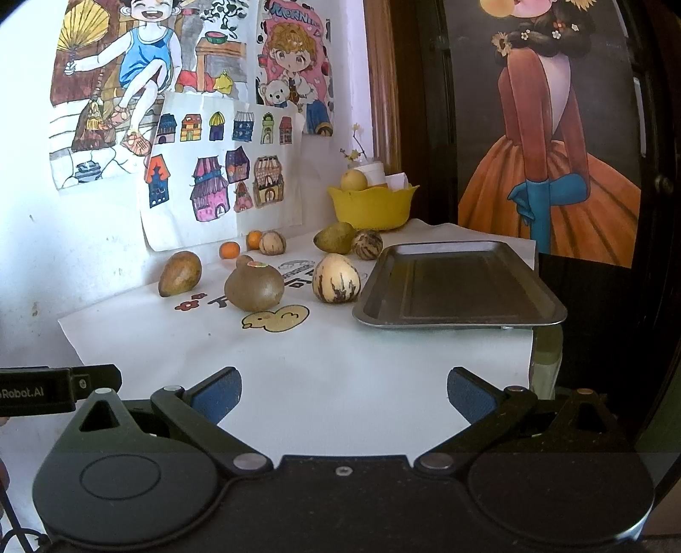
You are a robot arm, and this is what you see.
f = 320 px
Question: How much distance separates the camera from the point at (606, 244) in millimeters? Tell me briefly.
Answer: 692 millimeters from the camera.

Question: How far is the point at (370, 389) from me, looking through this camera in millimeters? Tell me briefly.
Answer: Roughly 208 millimeters.

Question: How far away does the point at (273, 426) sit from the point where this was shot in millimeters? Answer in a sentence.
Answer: The depth is 178 millimeters.

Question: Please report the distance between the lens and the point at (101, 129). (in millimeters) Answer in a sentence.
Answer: I'd say 309 millimeters.

